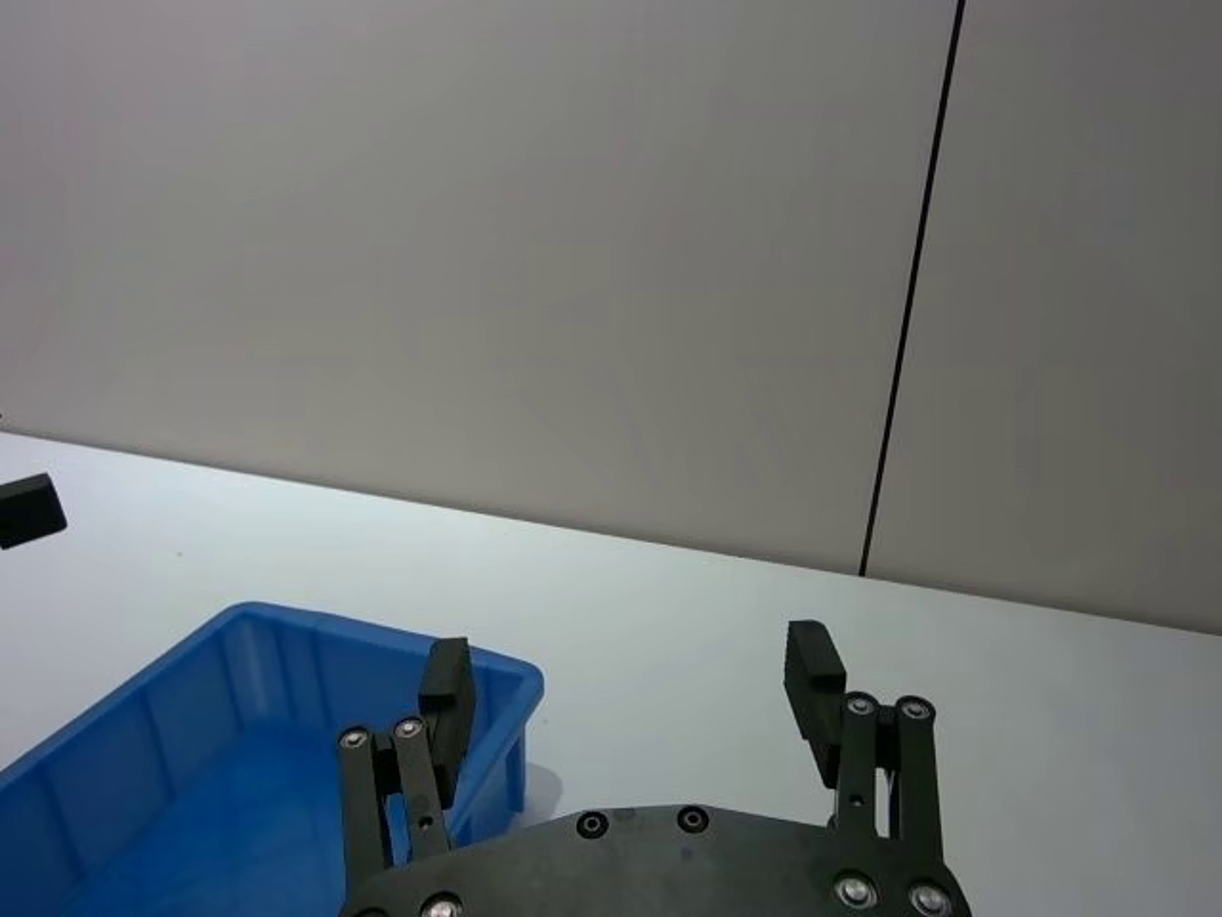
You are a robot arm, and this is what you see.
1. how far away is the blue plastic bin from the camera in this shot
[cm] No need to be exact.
About 37 centimetres from the camera.
